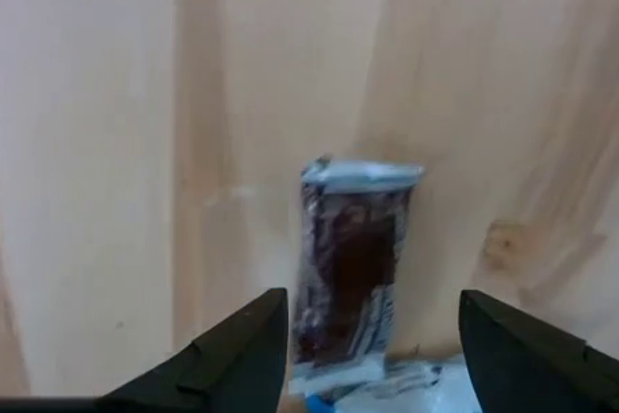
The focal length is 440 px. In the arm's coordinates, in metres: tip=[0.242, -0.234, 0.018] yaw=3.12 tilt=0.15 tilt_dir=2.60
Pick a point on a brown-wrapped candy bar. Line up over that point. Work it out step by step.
Brown-wrapped candy bar: pixel (354, 191)
Going straight down, the gripper lands at: (365, 280)
Gap right in the picture ≈ -0.004 m
Gap up in the picture ≈ 0.026 m
Picture right, in the arm's axes = (cos(yaw), sin(yaw)) = (cos(3.12), sin(3.12)) = (-1.000, 0.022)
Picture up, in the arm's axes = (-sin(yaw), cos(yaw)) = (-0.022, -1.000)
Move = gap right × picture right + gap up × picture up = -0.004 × (-1.000, 0.022) + 0.026 × (-0.022, -1.000) = (0.003, -0.026) m
Target = tip + move = (0.242, -0.234) + (0.003, -0.026) = (0.245, -0.260) m
Length of the move = √(0.003² + (-0.026)²) = 0.026 m
Already lined up (within 0.02 m)? 0.026 ≥ 0.02, so no
